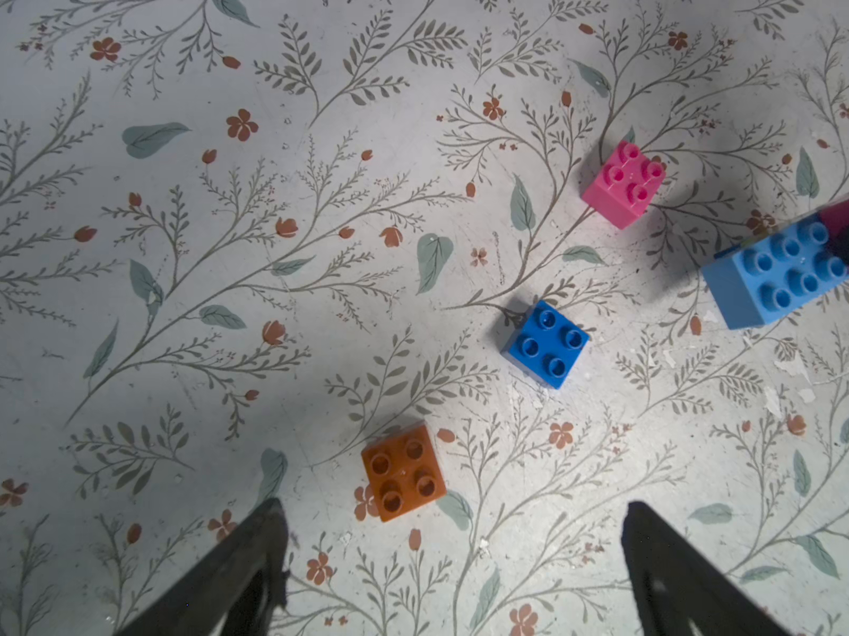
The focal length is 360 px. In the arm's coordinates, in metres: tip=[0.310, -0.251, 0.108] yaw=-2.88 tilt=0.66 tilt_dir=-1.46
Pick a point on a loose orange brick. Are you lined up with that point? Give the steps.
Loose orange brick: pixel (403, 473)
Going straight down, the gripper lands at: (445, 456)
Offset right in the image ≈ -0.020 m
Offset up in the image ≈ -0.003 m
Image right, in the arm's axes = (cos(yaw), sin(yaw)) = (cos(-2.88), sin(-2.88)) = (-0.966, -0.259)
Image up, in the arm's axes = (-sin(yaw), cos(yaw)) = (0.259, -0.966)
Move = offset right * image right + offset up * image up = -0.020 * (-0.966, -0.259) + (-0.003) * (0.259, -0.966) = (0.019, 0.008) m
New position = tip + move = (0.310, -0.251) + (0.019, 0.008) = (0.329, -0.243) m
Distance to move = sqrt(0.019^2 + 0.008^2) = 0.021 m
Lined up (within 0.02 m)? 0.021 >= 0.02, so no
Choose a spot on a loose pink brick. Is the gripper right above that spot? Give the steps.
Loose pink brick: pixel (623, 184)
Going straight down, the gripper lands at: (445, 456)
Offset right in the image ≈ 0.095 m
Offset up in the image ≈ 0.136 m
Image right, in the arm's axes = (cos(yaw), sin(yaw)) = (cos(-2.88), sin(-2.88)) = (-0.966, -0.259)
Image up, in the arm's axes = (-sin(yaw), cos(yaw)) = (0.259, -0.966)
Move = offset right * image right + offset up * image up = 0.095 * (-0.966, -0.259) + 0.136 * (0.259, -0.966) = (-0.057, -0.156) m
New position = tip + move = (0.310, -0.251) + (-0.057, -0.156) = (0.253, -0.407) m
Distance to move = sqrt((-0.057)^2 + (-0.156)^2) = 0.166 m
Lined up (within 0.02 m)? 0.166 >= 0.02, so no
